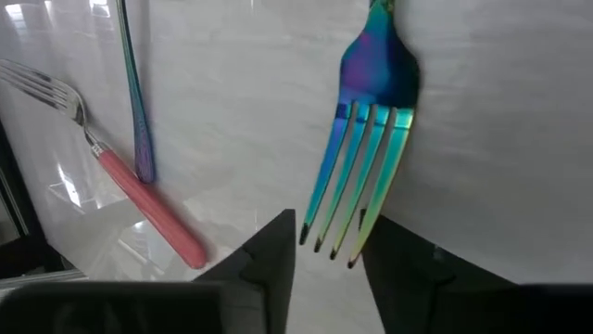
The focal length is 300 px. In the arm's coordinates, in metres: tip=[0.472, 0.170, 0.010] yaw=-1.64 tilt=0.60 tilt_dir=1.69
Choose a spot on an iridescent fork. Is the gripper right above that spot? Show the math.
Iridescent fork: pixel (370, 139)
Going straight down, the gripper lands at: (326, 219)
Error right in the picture ≈ 0.014 m
Error up in the picture ≈ 0.034 m
Picture right, in the arm's axes = (cos(yaw), sin(yaw)) = (cos(-1.64), sin(-1.64)) = (-0.069, -0.998)
Picture up, in the arm's axes = (-sin(yaw), cos(yaw)) = (0.998, -0.069)
Move = error right × picture right + error up × picture up = 0.014 × (-0.069, -0.998) + 0.034 × (0.998, -0.069) = (0.033, -0.016) m
Target = tip + move = (0.472, 0.170) + (0.033, -0.016) = (0.505, 0.154) m
Distance to move = √(0.033² + (-0.016)²) = 0.037 m
Lined up (within 0.02 m)? 0.037 ≥ 0.02, so no
